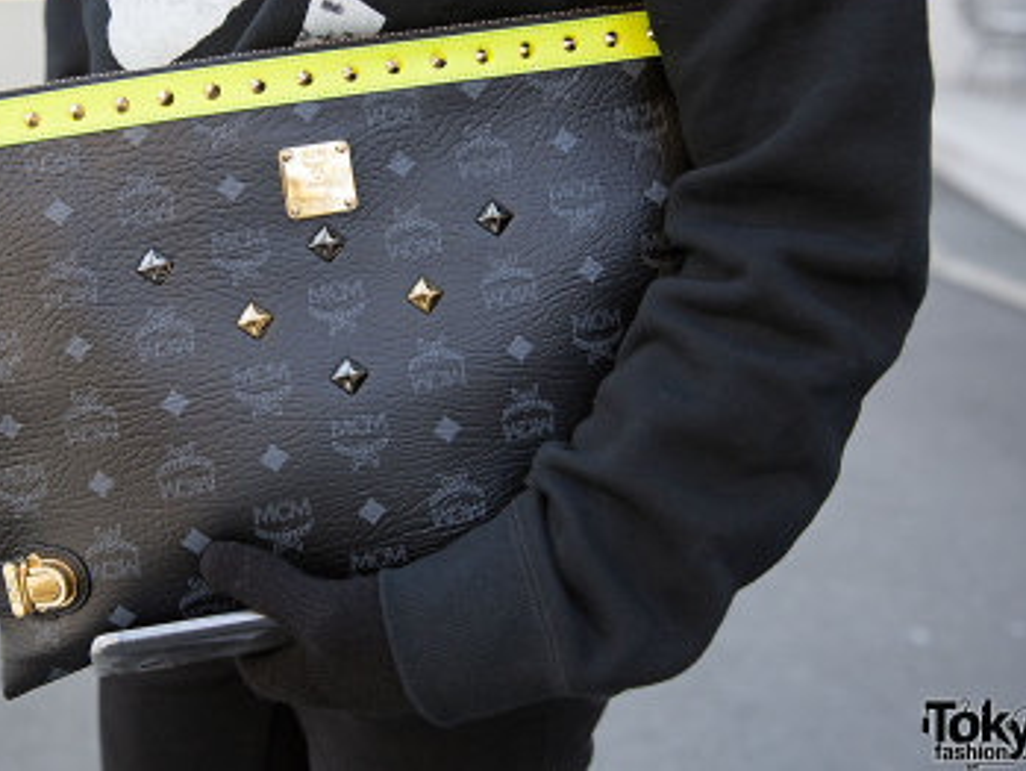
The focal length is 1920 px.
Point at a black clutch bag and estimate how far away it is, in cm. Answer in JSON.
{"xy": [257, 307], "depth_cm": 81.1}
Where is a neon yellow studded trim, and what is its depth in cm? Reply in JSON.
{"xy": [266, 83], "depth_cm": 80.6}
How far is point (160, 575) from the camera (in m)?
0.824
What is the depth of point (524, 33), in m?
0.815
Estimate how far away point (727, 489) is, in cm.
75.3
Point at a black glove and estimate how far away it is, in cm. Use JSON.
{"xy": [316, 631], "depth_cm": 77.2}
